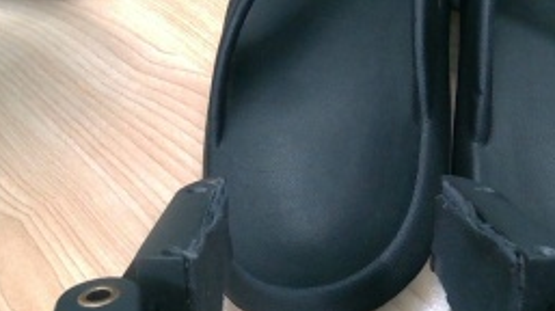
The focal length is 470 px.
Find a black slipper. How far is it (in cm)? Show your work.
Position in the image: (329, 119)
Edge pixels: (208, 123), (446, 129)
Span in the image = √((446 - 208)² + (129 - 123)²) = 238 px
True span ≈ 9.2 cm
Depth = focal length · true span / span in the image = 470 · 9.2 / 238 = 18.2 cm
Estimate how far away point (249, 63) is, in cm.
20.7
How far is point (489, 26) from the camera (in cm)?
15.9
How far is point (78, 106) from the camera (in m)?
0.266
